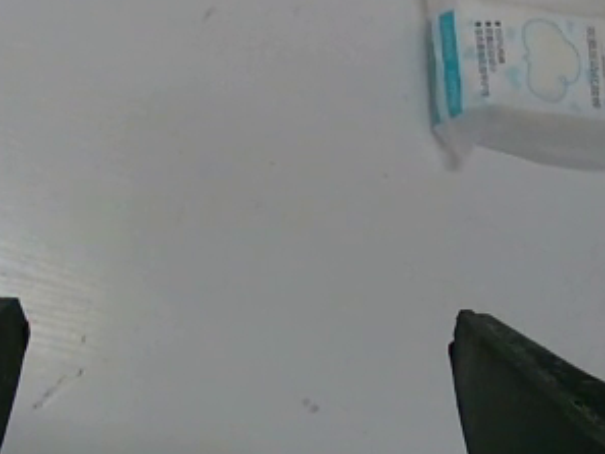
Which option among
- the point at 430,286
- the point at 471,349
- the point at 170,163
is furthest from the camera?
the point at 430,286

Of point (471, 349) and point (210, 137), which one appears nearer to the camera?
point (471, 349)

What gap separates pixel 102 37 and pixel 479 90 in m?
0.198

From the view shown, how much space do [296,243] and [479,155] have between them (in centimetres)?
12.5

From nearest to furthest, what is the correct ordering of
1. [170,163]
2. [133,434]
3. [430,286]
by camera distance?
[133,434]
[170,163]
[430,286]

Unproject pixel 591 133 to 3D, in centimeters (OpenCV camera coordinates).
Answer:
(16.6, -5.4, 46.7)

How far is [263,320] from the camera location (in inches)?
15.85

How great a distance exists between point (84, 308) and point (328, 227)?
13.3 centimetres

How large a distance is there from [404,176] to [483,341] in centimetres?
31.8

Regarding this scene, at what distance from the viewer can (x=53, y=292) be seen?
371mm

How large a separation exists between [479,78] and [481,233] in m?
0.086

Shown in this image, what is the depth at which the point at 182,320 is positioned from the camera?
389 millimetres

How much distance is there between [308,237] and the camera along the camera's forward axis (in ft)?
1.374

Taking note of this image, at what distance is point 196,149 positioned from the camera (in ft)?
1.336

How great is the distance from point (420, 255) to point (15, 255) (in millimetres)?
210

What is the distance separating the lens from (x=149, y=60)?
40.7 centimetres

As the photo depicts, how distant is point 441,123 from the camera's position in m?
0.458

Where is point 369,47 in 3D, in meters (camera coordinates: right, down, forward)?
(0.037, -0.100, 0.451)

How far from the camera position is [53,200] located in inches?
14.90

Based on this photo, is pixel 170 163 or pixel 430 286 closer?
pixel 170 163

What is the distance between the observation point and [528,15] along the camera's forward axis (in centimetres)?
44.5

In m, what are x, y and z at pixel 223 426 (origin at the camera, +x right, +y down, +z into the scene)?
(-0.039, 0.097, 0.387)
